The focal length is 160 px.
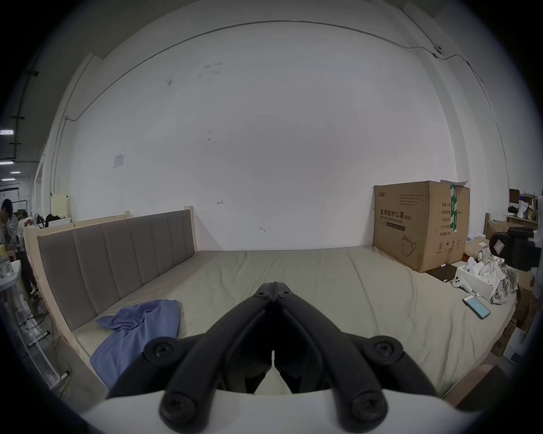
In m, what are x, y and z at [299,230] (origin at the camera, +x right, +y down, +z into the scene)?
(0.215, 0.100, 1.217)

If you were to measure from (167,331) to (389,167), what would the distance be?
1732 mm

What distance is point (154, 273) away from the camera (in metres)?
0.721

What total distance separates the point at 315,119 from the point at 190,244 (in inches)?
55.23

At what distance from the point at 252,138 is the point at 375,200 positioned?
111.1cm

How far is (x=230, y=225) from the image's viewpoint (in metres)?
1.247

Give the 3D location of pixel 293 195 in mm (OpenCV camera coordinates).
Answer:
(166, -165, 1192)

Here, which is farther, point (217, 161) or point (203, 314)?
point (217, 161)

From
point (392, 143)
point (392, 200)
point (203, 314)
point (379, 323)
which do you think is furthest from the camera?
point (392, 143)

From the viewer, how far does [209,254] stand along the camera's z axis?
1162 mm

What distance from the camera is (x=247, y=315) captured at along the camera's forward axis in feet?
0.233

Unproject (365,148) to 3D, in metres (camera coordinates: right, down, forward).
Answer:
(0.772, -0.568, 1.106)

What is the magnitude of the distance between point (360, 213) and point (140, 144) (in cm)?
219.9

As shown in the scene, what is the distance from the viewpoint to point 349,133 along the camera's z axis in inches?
43.32

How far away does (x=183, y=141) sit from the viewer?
1.180m

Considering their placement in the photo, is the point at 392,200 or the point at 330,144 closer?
the point at 392,200

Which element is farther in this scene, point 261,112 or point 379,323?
point 261,112

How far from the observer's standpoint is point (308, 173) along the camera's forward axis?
1.166 m

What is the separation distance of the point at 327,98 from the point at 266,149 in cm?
71.5

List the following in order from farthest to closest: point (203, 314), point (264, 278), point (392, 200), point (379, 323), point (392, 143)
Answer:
point (392, 143)
point (392, 200)
point (264, 278)
point (203, 314)
point (379, 323)

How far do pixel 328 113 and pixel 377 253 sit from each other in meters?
1.159

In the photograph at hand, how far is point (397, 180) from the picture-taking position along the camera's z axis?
1.114 m

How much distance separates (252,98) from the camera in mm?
1113
